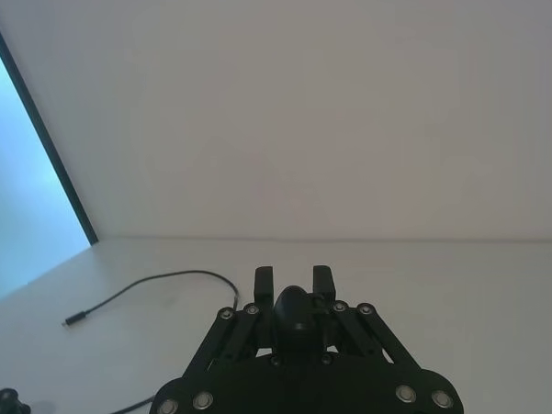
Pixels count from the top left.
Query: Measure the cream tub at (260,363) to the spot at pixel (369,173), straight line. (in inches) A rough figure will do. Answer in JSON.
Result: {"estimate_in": null}
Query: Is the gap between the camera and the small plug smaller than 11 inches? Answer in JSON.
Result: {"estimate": false}
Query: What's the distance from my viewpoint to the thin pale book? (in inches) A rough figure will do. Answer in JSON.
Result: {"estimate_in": null}
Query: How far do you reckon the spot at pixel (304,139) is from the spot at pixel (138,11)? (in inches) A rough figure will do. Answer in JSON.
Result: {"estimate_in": 14}
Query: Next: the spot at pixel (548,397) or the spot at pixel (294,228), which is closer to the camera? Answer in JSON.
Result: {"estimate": "spot at pixel (548,397)"}
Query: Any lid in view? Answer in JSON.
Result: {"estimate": false}
